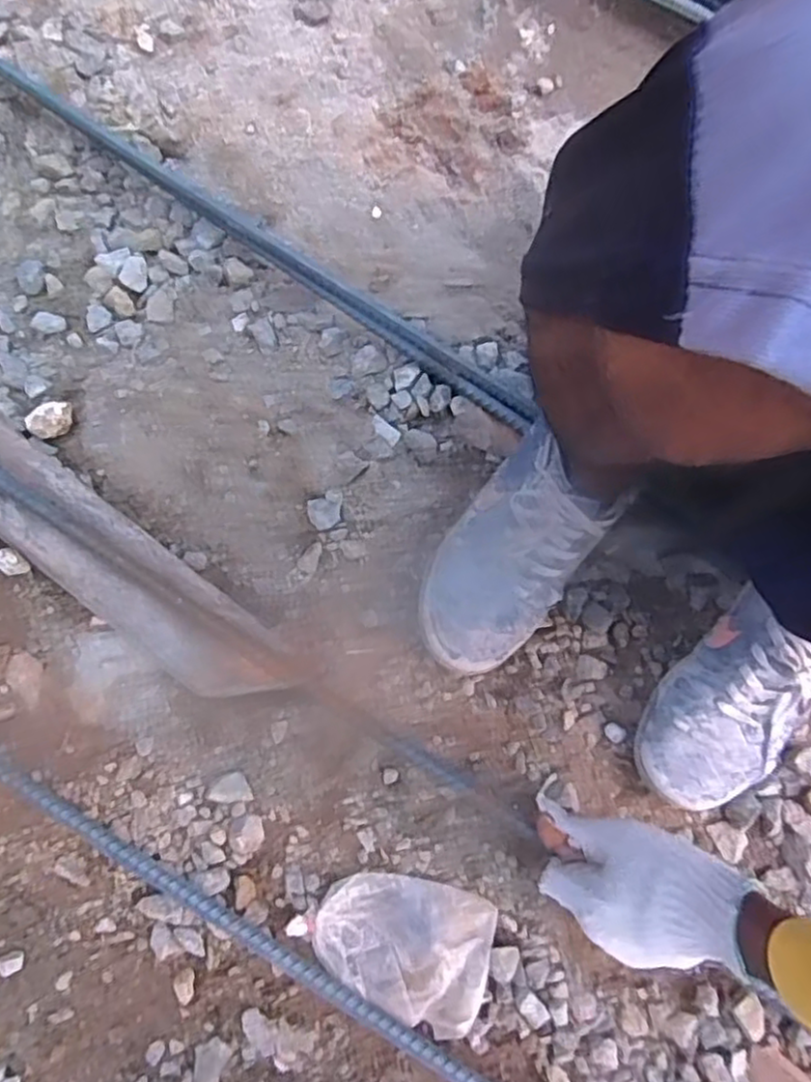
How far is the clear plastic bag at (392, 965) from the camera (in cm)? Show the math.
Endpoints: (319, 905), (487, 989)
Actual span ~ 14.5 cm
Span in pixels = sqrt((487 - 319)**2 + (989 - 905)**2) = 188 px
Focal length ~ 700 px
Distance = focal length * actual span / span in pixels = 700 * 14.5 / 188 = 54.0 cm
